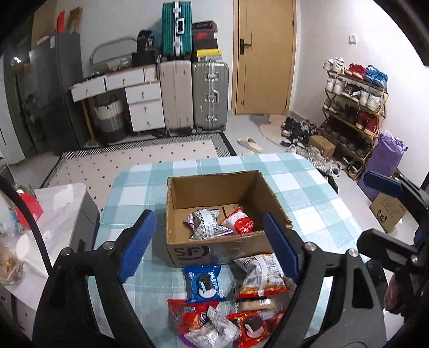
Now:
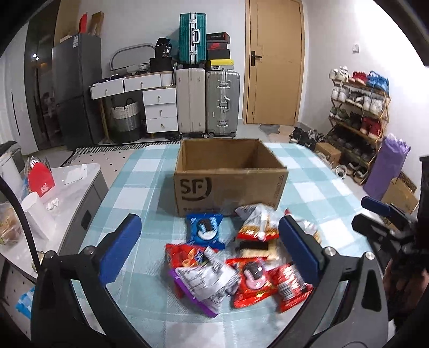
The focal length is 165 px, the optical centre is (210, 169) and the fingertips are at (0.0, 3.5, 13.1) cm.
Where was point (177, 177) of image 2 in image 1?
[171, 247]
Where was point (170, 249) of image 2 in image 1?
[172, 305]
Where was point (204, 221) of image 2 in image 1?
[203, 277]
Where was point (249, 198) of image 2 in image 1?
[248, 251]
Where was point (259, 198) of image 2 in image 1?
[260, 250]
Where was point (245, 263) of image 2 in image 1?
[245, 318]
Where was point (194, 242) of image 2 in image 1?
[195, 301]
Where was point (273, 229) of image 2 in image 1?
[273, 286]
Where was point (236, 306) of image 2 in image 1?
out of view
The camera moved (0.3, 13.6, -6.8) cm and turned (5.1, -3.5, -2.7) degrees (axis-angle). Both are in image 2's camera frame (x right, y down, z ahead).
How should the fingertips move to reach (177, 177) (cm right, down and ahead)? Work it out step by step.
Match in image 1: (171, 247)
Lens distortion: too large to triangulate
Depth ≈ 31.1 cm
Right of the camera = (x − centre x) × depth ÷ focal length = (177 − 210) × 31.1 ÷ 165 = -6.2 cm
Down from the camera = (y − centre y) × depth ÷ focal length = (177 − 169) × 31.1 ÷ 165 = 1.5 cm
Offset = (right, down, depth) − fingertips = (-6.2, 1.5, 31.1) − (0.0, 3.5, 13.1) = (-6.2, -2.0, 18.0) cm
If I closed now, would that point be between the fingertips? no
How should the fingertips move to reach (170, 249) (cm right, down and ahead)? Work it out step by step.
Match in image 1: (172, 305)
Lens distortion: too large to triangulate
Depth ≈ 25.8 cm
Right of the camera ≈ -7.0 cm
Down from the camera ≈ 14.0 cm
Offset = (right, down, depth) − fingertips = (-7.0, 14.0, 25.8) − (0.0, 3.5, 13.1) = (-7.0, 10.5, 12.7) cm
If I closed now, would that point be between the fingertips? no
